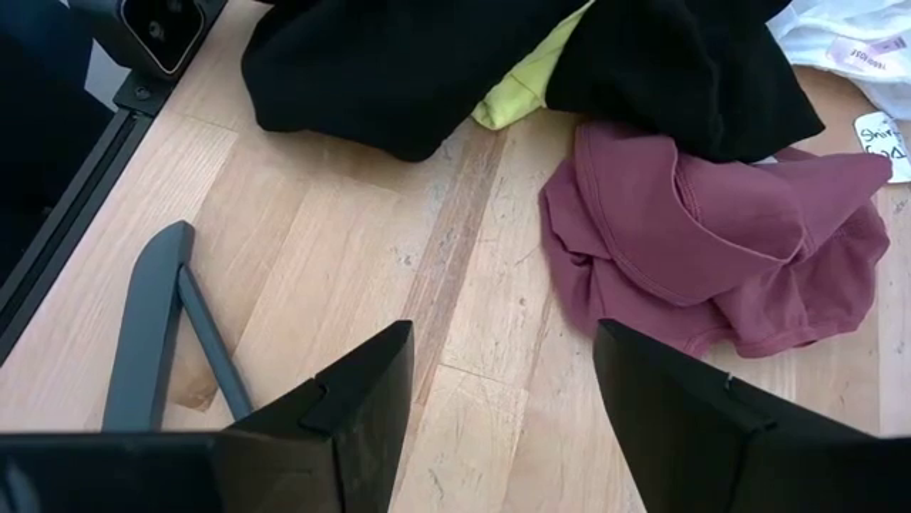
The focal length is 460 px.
Query: Within the frame, could more equal-width items be lined up side by side to the left of the maroon cloth seen at (706, 251) than to its right?
Result: yes
Query: A crop window starts centred on the image; to move it farther from the black cloth seen at (672, 64), should it slide right or left?
Result: left
Query: Nudging the white cloth seen at (843, 36) so it sits further from the image's vertical centre line means moving it which way, left or right?
Result: right
